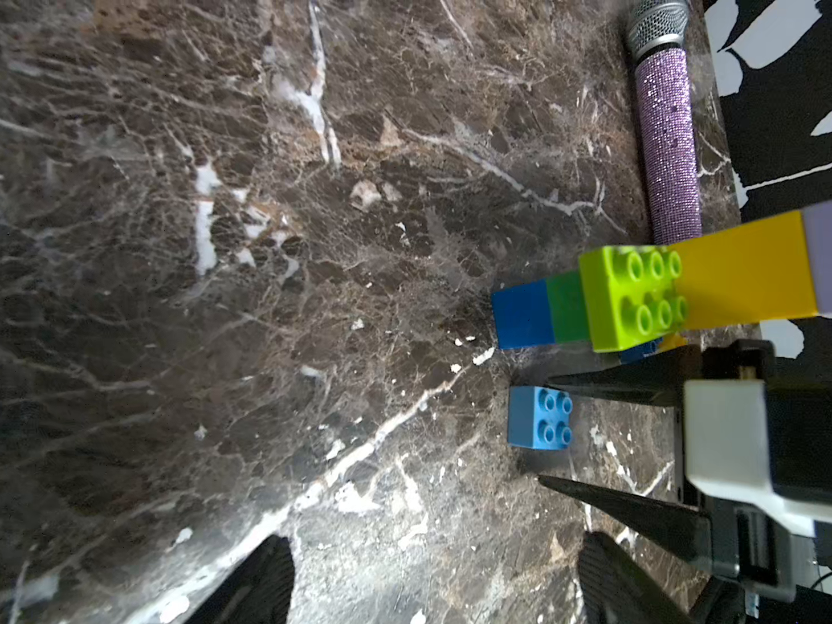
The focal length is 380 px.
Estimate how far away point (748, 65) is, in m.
0.58
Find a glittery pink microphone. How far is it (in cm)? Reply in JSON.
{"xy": [673, 89], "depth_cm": 34.1}
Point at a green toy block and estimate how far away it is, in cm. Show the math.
Position in the image: (635, 307)
Endpoints: (627, 246), (643, 343)
Size in the image = sqrt((643 - 627)^2 + (343 - 246)^2) = 98 px
Real size ≈ 3.1 cm
Depth = focal length * real size / size in the image = 380 * 3.1 / 98 = 12.0 cm
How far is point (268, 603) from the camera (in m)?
0.08
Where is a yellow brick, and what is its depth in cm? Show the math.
Position in the image: (745, 281)
Endpoints: (735, 227), (750, 322)
Size in the image = sqrt((750 - 735)^2 + (322 - 227)^2) = 96 px
Real size ≈ 3.1 cm
Depth = focal length * real size / size in the image = 380 * 3.1 / 96 = 12.3 cm
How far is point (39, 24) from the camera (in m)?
0.12
